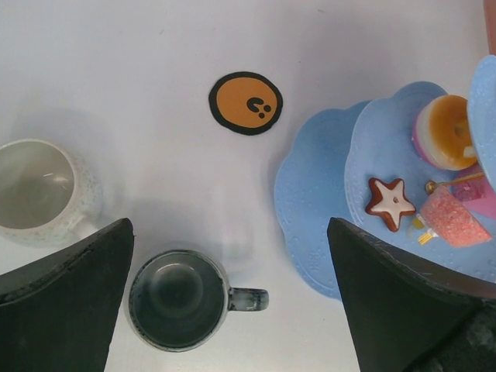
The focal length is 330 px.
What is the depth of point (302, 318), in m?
0.369
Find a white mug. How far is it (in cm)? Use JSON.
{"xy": [28, 190], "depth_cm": 32.2}
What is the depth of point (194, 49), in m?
0.404
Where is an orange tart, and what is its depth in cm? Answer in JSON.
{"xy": [444, 132], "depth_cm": 28.9}
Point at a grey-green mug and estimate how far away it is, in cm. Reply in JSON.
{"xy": [177, 298], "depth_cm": 34.0}
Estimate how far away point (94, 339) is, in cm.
10.7
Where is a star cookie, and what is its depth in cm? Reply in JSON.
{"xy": [390, 203], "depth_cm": 29.0}
